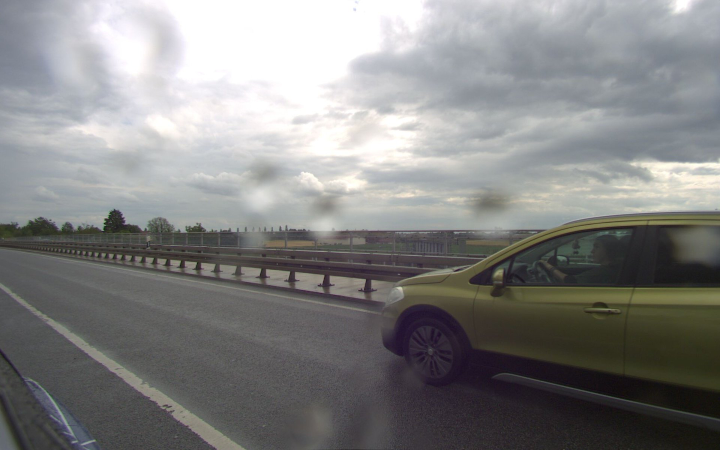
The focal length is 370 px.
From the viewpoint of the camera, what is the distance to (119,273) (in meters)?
13.6

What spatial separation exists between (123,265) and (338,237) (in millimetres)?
10215

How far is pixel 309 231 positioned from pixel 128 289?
633 cm

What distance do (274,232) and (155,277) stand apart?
4929 millimetres

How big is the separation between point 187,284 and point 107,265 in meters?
9.23

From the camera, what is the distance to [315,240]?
14.1m

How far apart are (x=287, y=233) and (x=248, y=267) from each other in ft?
14.7

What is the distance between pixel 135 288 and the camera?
9916mm

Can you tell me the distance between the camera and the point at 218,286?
32.5 ft

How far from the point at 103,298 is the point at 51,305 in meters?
0.95

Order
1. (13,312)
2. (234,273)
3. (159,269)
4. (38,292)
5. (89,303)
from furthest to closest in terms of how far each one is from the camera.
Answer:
(159,269)
(234,273)
(38,292)
(89,303)
(13,312)

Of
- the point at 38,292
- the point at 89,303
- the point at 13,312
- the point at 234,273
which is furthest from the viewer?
the point at 234,273

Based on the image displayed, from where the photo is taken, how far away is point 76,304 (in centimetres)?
774

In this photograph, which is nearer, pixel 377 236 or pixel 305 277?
pixel 305 277

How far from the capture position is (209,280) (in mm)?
10994

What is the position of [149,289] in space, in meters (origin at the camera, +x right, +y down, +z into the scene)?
(-5.29, 1.65, 9.65)

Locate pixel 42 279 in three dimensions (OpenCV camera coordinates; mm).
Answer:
(-10325, 1789, 12401)

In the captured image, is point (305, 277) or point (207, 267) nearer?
point (305, 277)

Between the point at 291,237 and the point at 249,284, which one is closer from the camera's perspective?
the point at 249,284

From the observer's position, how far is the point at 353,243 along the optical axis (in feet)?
43.0

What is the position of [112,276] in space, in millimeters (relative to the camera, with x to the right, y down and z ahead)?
(-8360, 1774, 12937)

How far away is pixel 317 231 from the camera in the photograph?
13889 mm

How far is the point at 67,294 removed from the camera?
30.0ft
